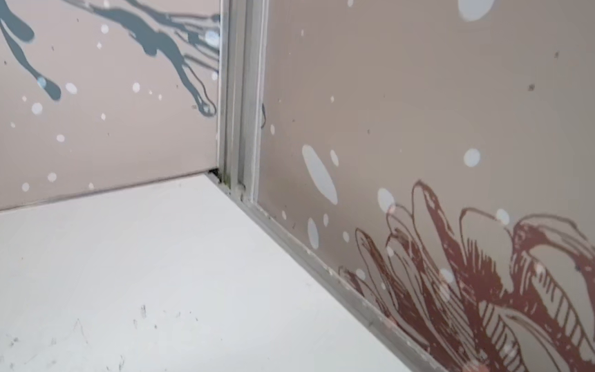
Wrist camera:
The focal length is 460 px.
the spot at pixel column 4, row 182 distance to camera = 44.1 cm
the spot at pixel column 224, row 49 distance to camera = 52.9 cm
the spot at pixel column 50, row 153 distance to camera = 46.2 cm
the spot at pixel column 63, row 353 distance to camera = 26.9 cm
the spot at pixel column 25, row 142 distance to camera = 44.4 cm
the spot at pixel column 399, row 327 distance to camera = 40.9 cm
